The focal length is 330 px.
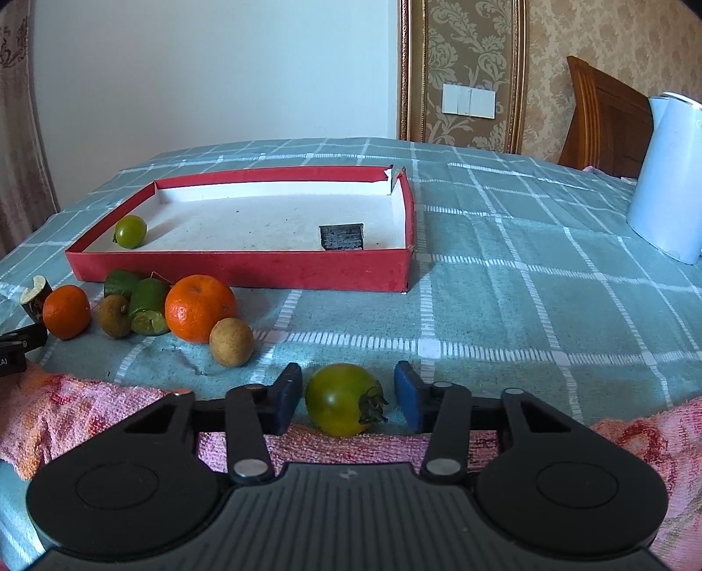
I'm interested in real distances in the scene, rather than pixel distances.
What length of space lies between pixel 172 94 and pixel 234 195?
700mm

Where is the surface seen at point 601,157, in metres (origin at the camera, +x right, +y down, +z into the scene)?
(0.874, -0.466, 0.808)

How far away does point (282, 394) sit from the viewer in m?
0.100

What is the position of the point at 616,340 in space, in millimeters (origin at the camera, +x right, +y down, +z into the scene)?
(197, 35, 180)

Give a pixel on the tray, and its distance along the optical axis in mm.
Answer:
(245,265), 216 mm

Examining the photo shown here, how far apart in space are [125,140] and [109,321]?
95.2 centimetres

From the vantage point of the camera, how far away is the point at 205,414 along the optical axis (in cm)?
8.2

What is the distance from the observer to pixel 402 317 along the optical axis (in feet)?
0.675

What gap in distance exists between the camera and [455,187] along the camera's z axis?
1.349 ft

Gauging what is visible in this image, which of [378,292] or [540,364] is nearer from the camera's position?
[540,364]

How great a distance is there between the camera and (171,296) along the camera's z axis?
0.175 m

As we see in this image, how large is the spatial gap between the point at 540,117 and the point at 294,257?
111.1cm

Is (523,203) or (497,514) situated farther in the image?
(523,203)

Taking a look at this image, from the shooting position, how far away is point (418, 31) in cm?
64.9

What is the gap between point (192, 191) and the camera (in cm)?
37.4

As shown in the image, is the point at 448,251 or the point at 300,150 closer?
the point at 448,251

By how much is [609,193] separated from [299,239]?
597mm

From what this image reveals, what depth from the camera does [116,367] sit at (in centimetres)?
16.8
